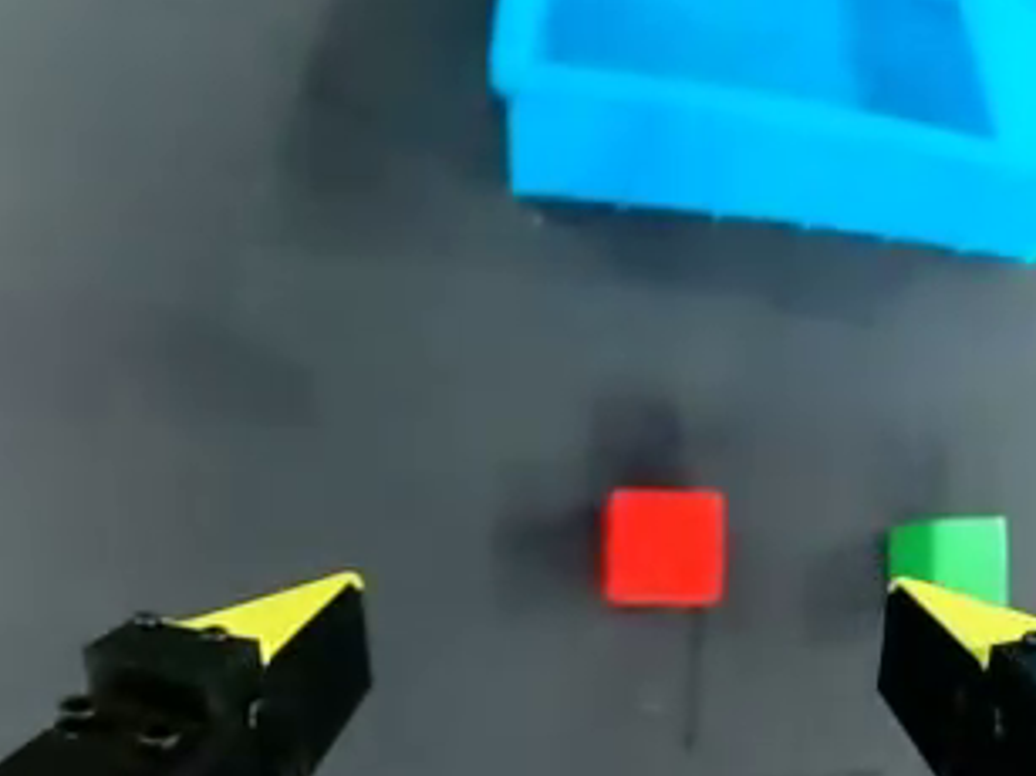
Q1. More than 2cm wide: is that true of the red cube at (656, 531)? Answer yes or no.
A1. yes

